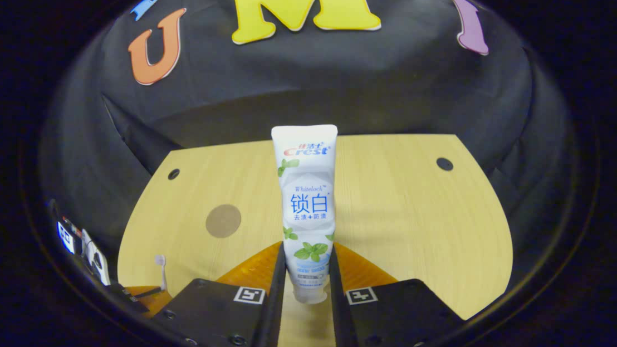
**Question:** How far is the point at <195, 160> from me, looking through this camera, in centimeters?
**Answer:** Somewhere near 55.2cm.

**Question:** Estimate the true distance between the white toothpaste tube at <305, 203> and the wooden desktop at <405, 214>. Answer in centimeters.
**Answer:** Roughly 31.5cm.

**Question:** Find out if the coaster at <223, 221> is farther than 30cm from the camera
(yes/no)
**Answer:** yes

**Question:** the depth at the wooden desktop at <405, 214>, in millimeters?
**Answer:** Close to 335mm.

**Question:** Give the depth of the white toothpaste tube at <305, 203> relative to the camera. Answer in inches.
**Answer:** Roughly 4.4in from the viewpoint.

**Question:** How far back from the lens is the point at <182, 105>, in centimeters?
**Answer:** About 41.7cm from the camera.

